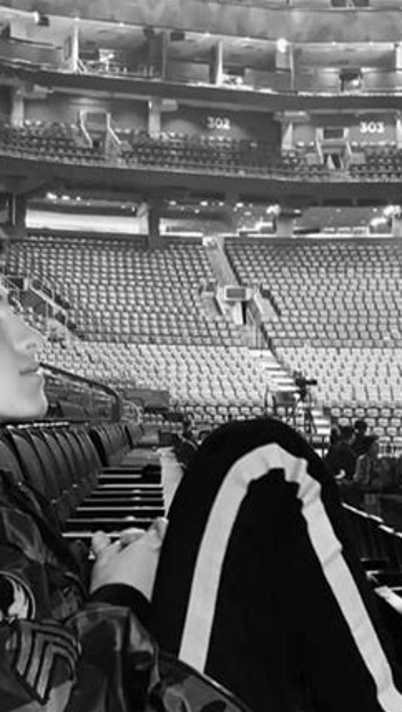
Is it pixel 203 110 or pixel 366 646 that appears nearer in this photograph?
pixel 366 646

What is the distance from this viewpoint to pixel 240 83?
2855 centimetres

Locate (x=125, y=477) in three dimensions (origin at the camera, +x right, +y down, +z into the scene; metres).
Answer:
(-0.26, 0.42, 4.15)

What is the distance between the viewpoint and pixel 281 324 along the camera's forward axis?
2442 cm

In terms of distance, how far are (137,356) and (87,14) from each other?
940 cm

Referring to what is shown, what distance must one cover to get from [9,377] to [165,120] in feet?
91.6

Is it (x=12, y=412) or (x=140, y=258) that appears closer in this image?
(x=12, y=412)

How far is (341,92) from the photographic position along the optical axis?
28287mm

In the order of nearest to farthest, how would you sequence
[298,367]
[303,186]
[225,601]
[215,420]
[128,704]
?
1. [128,704]
2. [225,601]
3. [215,420]
4. [298,367]
5. [303,186]

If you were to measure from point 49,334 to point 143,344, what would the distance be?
3228 millimetres

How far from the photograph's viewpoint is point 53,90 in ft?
88.8

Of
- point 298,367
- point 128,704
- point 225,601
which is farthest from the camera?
point 298,367

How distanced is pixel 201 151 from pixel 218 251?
7.56 feet

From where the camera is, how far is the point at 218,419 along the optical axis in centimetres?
1893

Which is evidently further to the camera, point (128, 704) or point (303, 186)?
point (303, 186)

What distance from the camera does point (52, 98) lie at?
27.6m

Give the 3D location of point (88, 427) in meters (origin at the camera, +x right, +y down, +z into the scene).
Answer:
(-0.56, 0.36, 5.98)

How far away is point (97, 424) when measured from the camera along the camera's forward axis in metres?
7.50

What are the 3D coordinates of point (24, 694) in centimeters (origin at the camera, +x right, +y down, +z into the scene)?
(-12, 22, 78)

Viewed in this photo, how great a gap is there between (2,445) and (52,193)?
24843 millimetres

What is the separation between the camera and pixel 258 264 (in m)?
26.8

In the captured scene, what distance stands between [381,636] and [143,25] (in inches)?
1061

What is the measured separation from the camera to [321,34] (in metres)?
28.7
